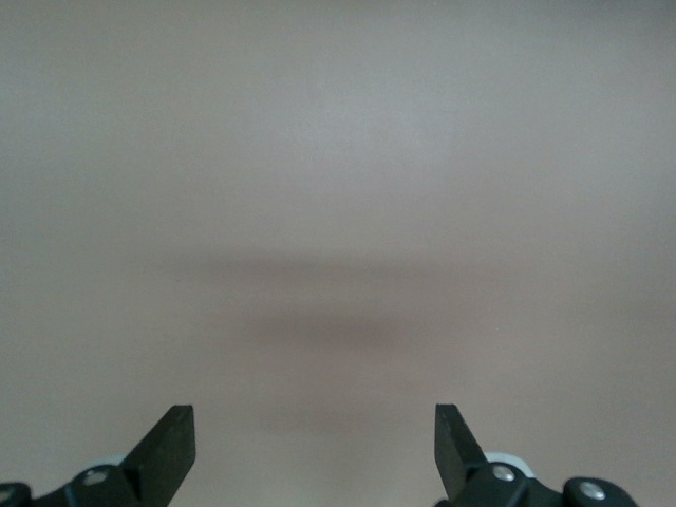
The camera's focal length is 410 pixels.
the point at column 136, row 356 depth from viewpoint:
60.4 centimetres
3D distance between the point at column 644, row 444 and the point at column 438, row 127:
57.9 centimetres
distance between the point at column 434, row 203 and the point at column 519, row 398:
32.4 centimetres
the point at column 519, row 398 depth from viewpoint:
61.5 centimetres
straight-line distance the point at column 21, row 22 to the point at column 136, row 356:
46.9 centimetres
